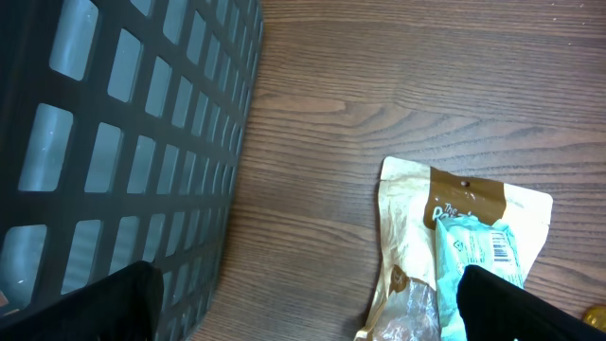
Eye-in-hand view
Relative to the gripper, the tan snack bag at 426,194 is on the right.
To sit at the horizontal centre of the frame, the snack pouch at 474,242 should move left.
